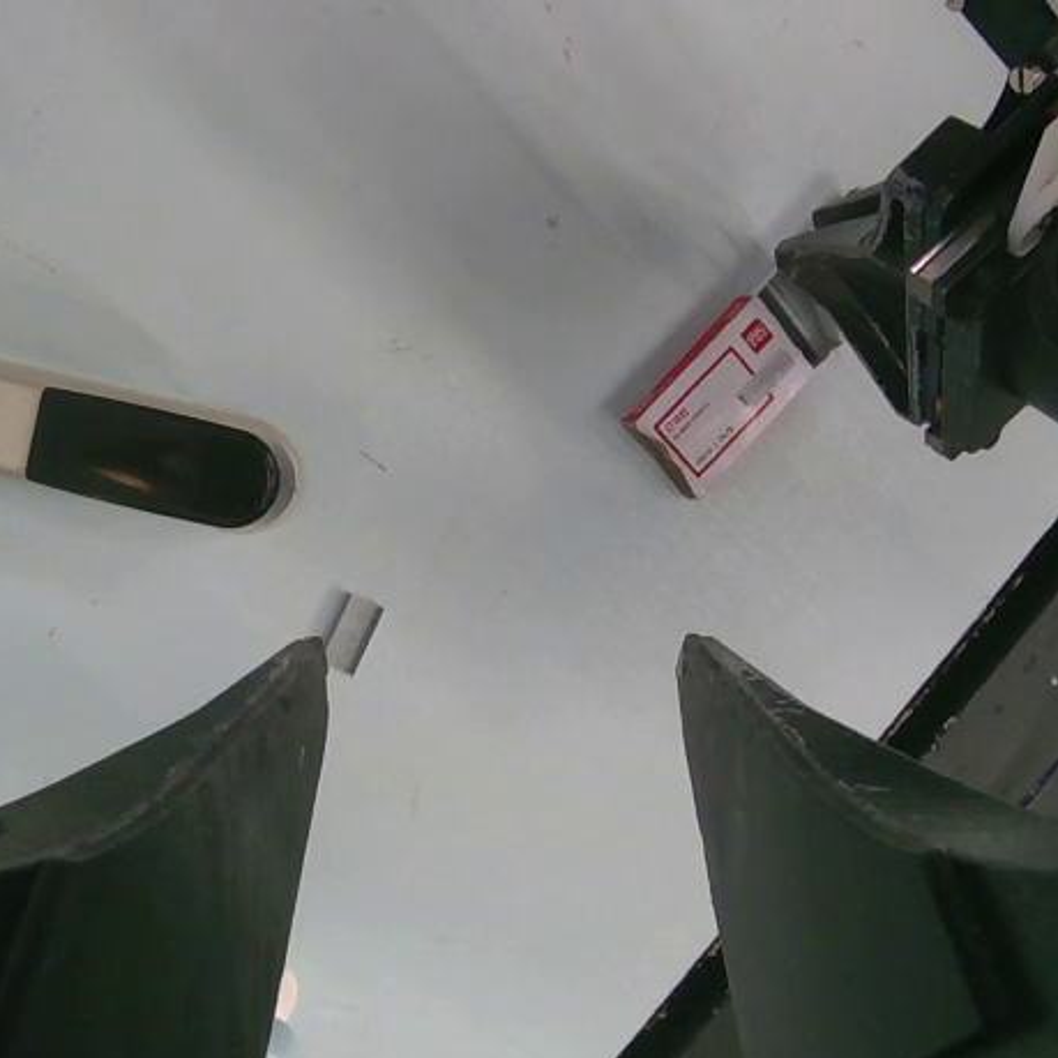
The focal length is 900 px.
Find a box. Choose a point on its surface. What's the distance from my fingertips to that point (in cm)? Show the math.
Where the fingertips would meet: at (503, 667), depth ≈ 14.9 cm
Box: at (699, 420), depth ≈ 32.3 cm
Ahead = object depth - fingertip depth = 32.3 - 14.9 = 17.4 cm
Right of the fingertips ≈ 6.8 cm
Down from the fingertips ≈ -6.8 cm
Distance = √(ahead² + right² + down²) = √(17.4² + 6.8² + (-6.8)²) = 19.9 cm
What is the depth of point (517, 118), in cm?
30.3
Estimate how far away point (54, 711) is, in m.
0.282
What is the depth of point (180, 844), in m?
0.087
